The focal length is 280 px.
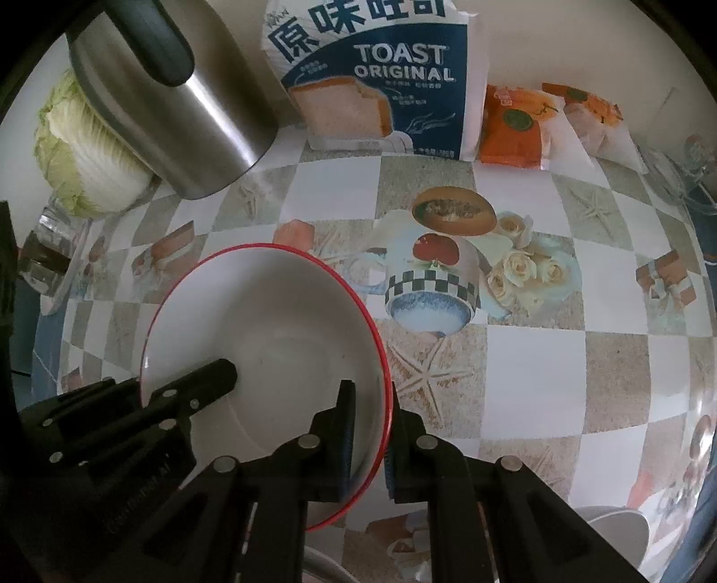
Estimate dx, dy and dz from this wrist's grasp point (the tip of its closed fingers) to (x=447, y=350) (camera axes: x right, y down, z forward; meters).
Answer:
(0.043, -0.019, 0.010)

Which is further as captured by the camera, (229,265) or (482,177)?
(482,177)

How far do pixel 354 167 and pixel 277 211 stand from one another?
6.5 centimetres

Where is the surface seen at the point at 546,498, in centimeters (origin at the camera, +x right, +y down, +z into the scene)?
(4.8, 4.8, 4.8)

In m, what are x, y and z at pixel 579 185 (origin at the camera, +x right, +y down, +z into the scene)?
(0.170, -0.103, 0.148)

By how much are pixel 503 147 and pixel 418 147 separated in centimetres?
6.1

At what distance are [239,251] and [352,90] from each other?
0.118m

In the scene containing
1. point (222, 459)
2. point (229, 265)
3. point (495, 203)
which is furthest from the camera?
point (495, 203)

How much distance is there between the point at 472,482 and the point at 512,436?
0.078m

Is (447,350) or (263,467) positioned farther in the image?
(447,350)

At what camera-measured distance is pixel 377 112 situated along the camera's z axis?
5.46 inches

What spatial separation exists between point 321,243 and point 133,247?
0.230 metres

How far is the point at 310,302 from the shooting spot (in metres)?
0.127

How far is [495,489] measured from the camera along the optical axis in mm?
60

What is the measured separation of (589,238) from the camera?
13.8 cm

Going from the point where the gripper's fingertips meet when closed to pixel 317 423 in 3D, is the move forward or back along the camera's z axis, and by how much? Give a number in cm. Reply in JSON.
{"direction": "back", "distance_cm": 3.7}

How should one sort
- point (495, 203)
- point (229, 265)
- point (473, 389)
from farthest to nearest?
point (495, 203)
point (473, 389)
point (229, 265)

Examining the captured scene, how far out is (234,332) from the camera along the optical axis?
141mm

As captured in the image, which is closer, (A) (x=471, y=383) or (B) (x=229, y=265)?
(B) (x=229, y=265)

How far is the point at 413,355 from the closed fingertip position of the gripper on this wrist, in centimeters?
3.2

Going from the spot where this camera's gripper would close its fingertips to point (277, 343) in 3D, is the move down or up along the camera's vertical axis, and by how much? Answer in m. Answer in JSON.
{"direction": "up", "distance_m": 0.021}

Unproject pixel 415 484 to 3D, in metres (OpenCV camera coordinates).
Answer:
(0.014, 0.046, 0.064)

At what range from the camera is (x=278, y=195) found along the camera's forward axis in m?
0.186

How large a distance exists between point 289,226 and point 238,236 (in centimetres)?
4.3

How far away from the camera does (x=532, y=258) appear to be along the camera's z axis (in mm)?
142

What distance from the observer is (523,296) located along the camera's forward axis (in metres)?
0.139

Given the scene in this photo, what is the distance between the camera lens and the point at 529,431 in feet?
0.395
